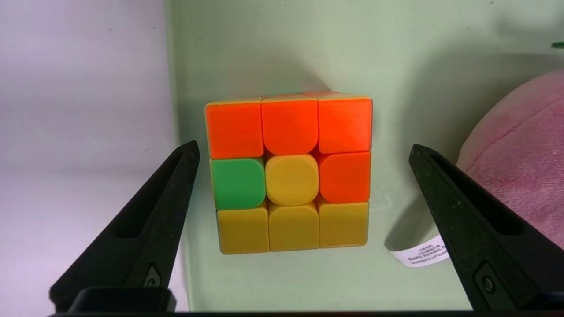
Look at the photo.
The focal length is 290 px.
### The puzzle cube at (291, 178) is how far from the camera? Tell me briefly.
Around 3.9 in.

### Judge whether the spot at (224, 243) lies more than 2 in away from the camera. (Y/N)
Y

### Give the 3D distance separating the spot at (169, 134) and the puzzle cube at (291, 178). Tell me briefly.
Somewhere around 3.3 in.

### depth of the spot at (454, 208)
Answer in a sentence.
That's 3.6 in.

### how far the spot at (454, 208) from the spot at (158, 83)
Answer in a sentence.
I get 5.6 in.

### Is it the case that the spot at (484, 226) is closer to the camera than the spot at (169, 134)? (Y/N)
Y

### how far between the spot at (224, 243) and the spot at (484, 226)
Tell me briefly.
Around 3.2 in, point to point.

